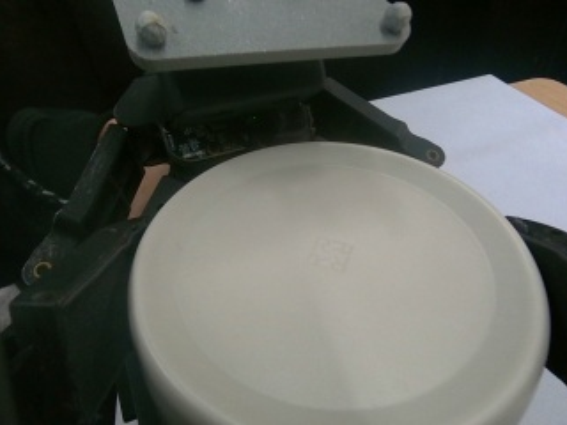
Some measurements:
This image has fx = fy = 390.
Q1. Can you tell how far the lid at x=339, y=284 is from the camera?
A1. 0.071 m.

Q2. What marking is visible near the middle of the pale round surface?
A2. There is a faint, squarish marking near its centre.

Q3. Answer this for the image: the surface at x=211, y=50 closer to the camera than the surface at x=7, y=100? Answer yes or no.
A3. Yes.

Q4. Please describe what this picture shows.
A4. The picture shows a pale round object with a raised rim in front of dark mechanical gripper parts, with a grey plate above and a white sheet-like surface behind.

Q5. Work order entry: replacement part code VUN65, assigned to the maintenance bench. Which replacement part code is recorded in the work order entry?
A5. VUN65

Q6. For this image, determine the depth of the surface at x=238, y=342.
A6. 0.063 m.

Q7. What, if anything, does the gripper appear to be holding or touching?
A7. The gripper appears to be around a pale, round object, although contact is not clearly visible.

